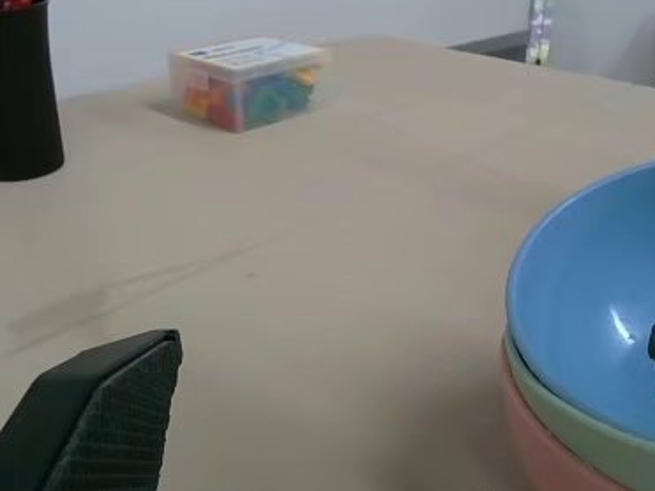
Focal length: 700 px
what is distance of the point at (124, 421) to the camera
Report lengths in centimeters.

7.9 cm.

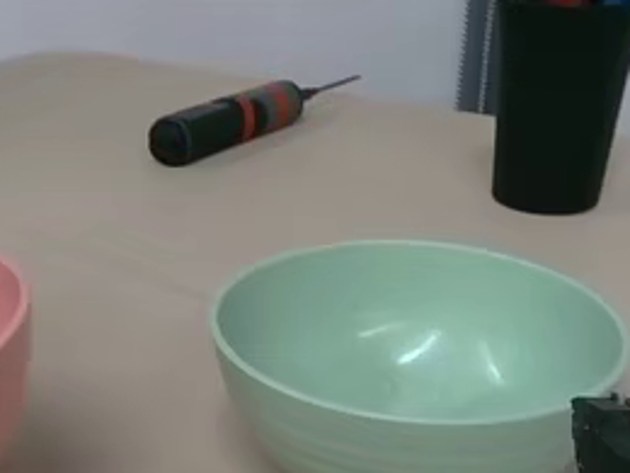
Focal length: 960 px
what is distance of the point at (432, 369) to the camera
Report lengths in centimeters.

35.6 cm.

